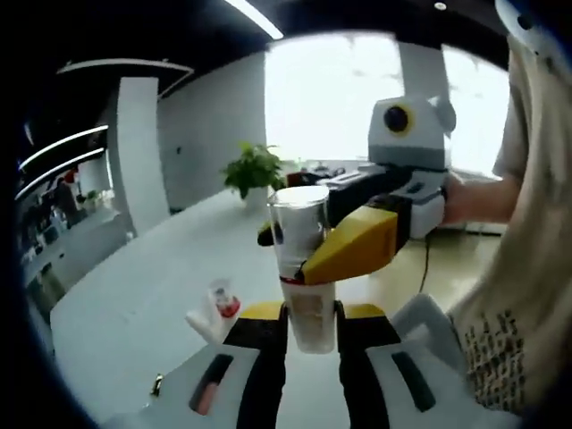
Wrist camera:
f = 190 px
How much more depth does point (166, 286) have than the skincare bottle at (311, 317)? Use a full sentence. Along the viewing axis, point (166, 286) lies beyond the skincare bottle at (311, 317) by 35.8cm.
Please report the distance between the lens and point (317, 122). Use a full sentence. The camera sees point (317, 122) at a depth of 204.4cm.
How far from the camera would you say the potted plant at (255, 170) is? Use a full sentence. The camera's distance to the potted plant at (255, 170) comes out to 92.9cm.
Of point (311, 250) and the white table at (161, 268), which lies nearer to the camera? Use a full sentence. Of the two, point (311, 250) and the white table at (161, 268), the one nearest the camera is point (311, 250).
